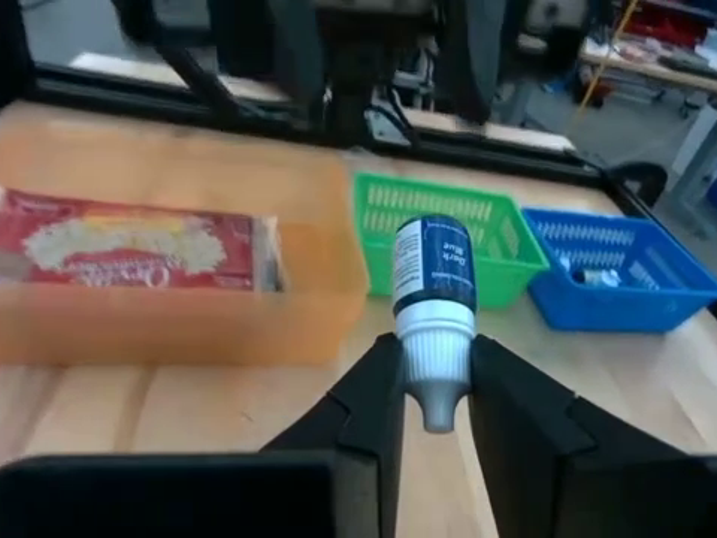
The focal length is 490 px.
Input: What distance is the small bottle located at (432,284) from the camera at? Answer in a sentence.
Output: Seen from the camera, the small bottle located at (432,284) lies at a depth of 10.4 centimetres.
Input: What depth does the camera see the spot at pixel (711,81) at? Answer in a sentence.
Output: The spot at pixel (711,81) is at a depth of 201.1 centimetres.
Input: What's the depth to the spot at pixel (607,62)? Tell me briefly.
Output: The depth of the spot at pixel (607,62) is 189.5 centimetres.
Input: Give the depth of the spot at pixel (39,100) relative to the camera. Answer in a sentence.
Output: From the viewpoint of this photo, the spot at pixel (39,100) is 53.3 centimetres away.
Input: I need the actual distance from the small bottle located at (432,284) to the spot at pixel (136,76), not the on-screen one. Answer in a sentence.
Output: Going straight from the small bottle located at (432,284) to the spot at pixel (136,76) covers 62.3 centimetres.
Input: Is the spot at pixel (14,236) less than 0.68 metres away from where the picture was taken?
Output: yes
